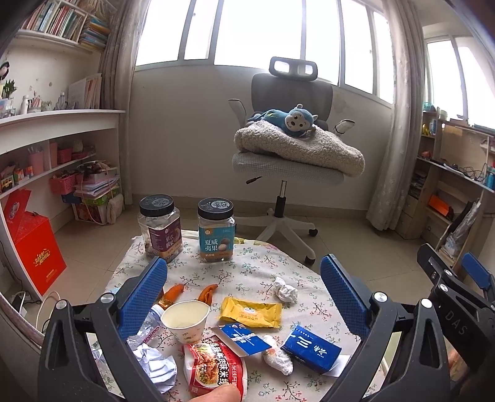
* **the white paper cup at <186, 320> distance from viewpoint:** 278 mm
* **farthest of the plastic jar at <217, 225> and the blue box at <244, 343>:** The plastic jar
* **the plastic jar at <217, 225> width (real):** 92 mm
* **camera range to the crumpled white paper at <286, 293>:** 394 mm
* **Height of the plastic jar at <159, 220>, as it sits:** 161 mm
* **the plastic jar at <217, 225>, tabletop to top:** 154 mm
